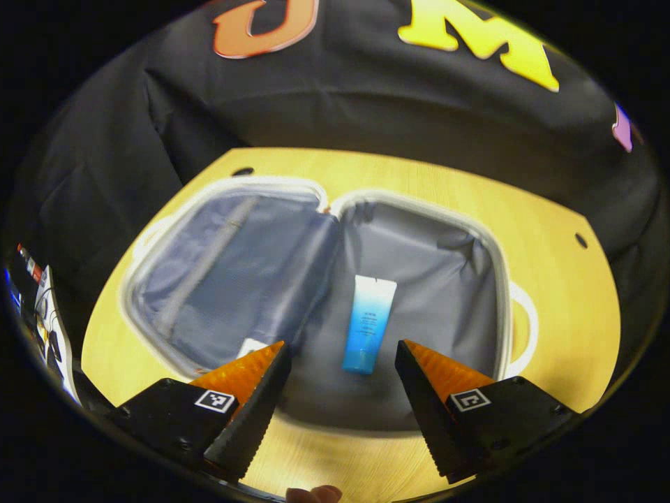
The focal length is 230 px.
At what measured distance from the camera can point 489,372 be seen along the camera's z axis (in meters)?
0.131

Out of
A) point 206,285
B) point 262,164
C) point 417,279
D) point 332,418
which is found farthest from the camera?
point 262,164

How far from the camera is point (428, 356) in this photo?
110 millimetres

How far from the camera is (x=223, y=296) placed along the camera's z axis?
0.635 feet

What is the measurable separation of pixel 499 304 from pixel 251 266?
0.840ft

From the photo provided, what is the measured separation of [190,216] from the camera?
0.842 ft

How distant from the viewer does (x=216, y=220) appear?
0.260 m

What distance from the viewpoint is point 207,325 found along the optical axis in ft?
0.565

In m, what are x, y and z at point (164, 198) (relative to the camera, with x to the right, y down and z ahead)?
(-0.566, -0.198, 0.548)

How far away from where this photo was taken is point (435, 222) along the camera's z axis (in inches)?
10.11

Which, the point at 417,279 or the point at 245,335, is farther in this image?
the point at 417,279

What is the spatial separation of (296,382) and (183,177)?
75.6 cm

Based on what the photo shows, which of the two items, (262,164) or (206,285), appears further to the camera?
(262,164)

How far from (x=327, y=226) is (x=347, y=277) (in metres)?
0.067

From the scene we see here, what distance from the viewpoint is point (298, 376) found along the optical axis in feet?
0.569

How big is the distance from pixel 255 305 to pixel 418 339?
163 mm

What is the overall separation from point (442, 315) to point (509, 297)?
0.252ft

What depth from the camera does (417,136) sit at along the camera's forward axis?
0.384 meters

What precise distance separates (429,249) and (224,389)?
0.889ft

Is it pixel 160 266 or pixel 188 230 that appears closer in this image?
pixel 160 266

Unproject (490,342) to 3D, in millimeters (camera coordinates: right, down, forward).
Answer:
(143, 97, 152)

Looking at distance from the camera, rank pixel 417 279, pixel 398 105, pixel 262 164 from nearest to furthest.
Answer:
1. pixel 417 279
2. pixel 398 105
3. pixel 262 164

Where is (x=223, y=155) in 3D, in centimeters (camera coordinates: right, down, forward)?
(-30.3, -29.2, 48.8)
